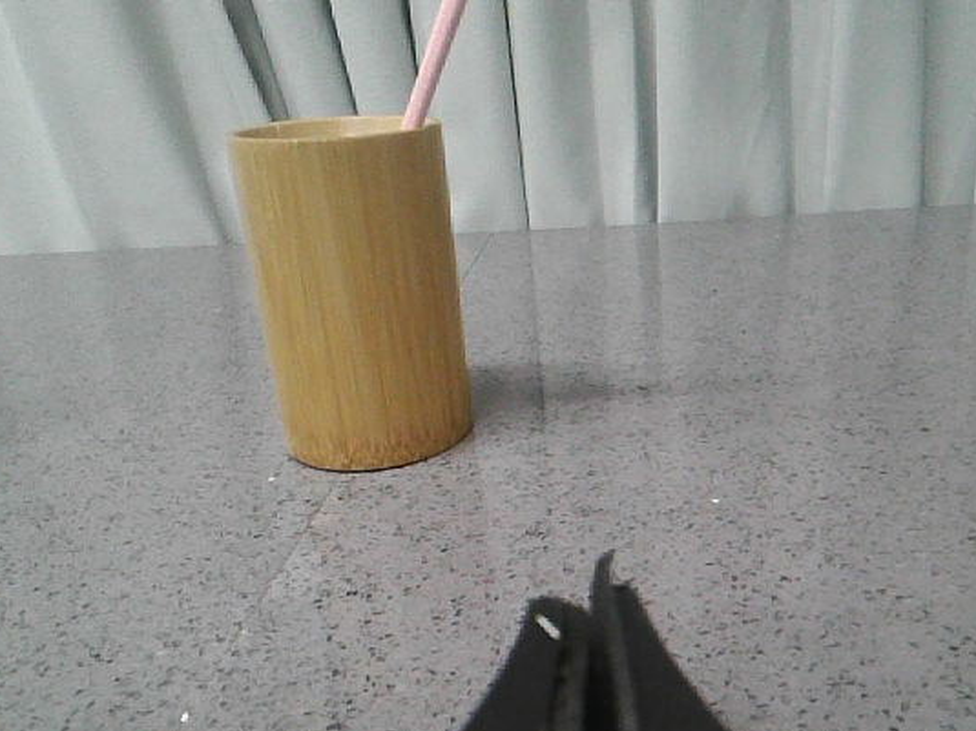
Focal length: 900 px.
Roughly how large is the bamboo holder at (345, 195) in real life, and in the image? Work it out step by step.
Physical size ≈ 14.9 cm
Edges: (333, 119), (374, 467)
Size in the image = sqrt((374 - 333)^2 + (467 - 119)^2) = 350 px
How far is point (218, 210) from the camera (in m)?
0.779
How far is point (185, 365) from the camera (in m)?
0.503
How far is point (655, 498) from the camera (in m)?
0.329
